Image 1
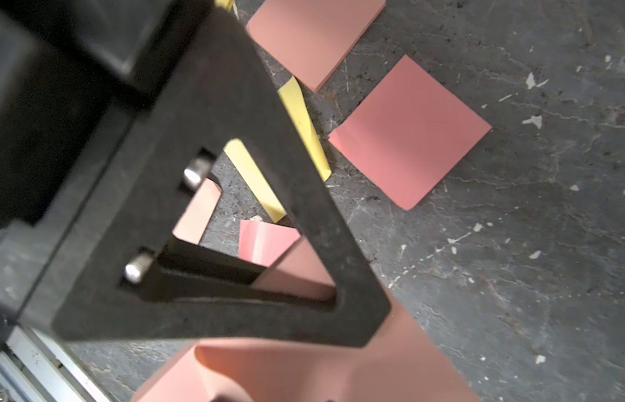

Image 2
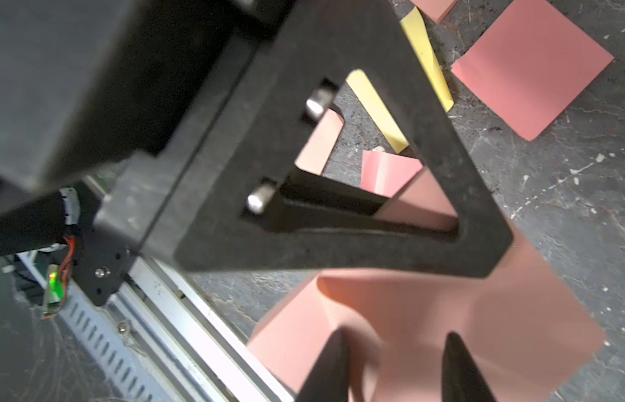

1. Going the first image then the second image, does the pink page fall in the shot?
no
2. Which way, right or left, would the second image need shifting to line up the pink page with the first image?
left
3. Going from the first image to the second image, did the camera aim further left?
yes
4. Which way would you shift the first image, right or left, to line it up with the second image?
right
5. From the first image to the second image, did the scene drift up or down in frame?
up
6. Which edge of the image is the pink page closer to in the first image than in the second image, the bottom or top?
bottom
